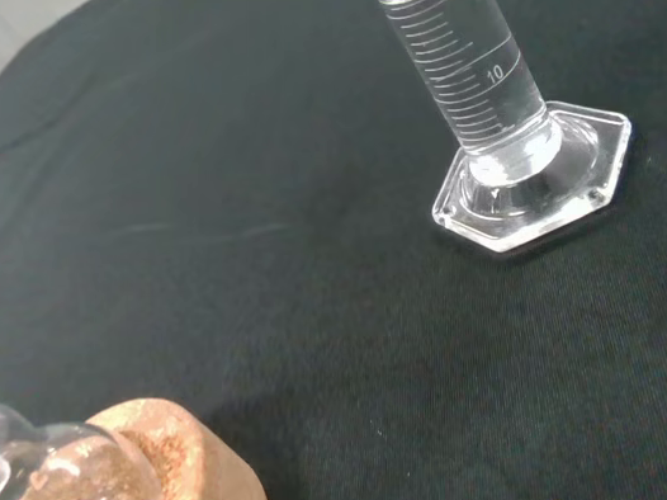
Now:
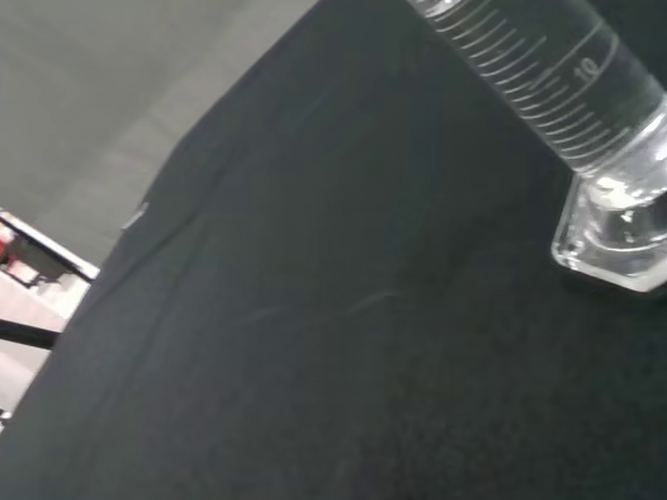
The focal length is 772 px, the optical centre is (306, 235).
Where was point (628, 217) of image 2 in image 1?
[495, 194]
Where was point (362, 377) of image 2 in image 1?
[248, 293]
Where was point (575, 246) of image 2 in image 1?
[449, 210]
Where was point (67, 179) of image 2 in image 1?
out of view
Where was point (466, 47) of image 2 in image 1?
[409, 36]
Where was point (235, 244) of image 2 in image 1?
[107, 158]
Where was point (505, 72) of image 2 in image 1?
[435, 63]
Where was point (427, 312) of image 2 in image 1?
[314, 247]
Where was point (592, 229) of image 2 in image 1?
[466, 198]
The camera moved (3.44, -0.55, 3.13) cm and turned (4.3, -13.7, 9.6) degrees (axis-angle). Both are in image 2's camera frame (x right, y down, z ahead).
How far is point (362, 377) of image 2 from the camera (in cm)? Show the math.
Same point in image 1: (248, 293)
Lens distortion: small
Without the rotation = (248, 293) rotated by (-4.3, 13.7, -9.6) degrees = (449, 346)
Shift in x = 449 - 362 = 87 px
Pixels from centre = 449 - 306 = 143 px
Depth = (focal length · move right - pixels from centre · move ahead) / shift = (772 · 3.44 - 143 · 3.13) / 87 = (2655.68 - 447.59) / 87 = 2208.09 / 87 = 25.4 cm
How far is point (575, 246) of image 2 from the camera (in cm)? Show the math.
Same point in image 1: (449, 210)
Lens distortion: small
Without the rotation = (449, 210) rotated by (-4.3, 13.7, -9.6) degrees = (650, 227)
Shift in x = 650 - 575 = 75 px
Pixels from centre = 650 - 306 = 344 px
Depth = (focal length · move right - pixels from centre · move ahead) / shift = (772 · 3.44 - 344 · 3.13) / 75 = (2655.68 - 1076.72) / 75 = 1578.96 / 75 = 21.1 cm
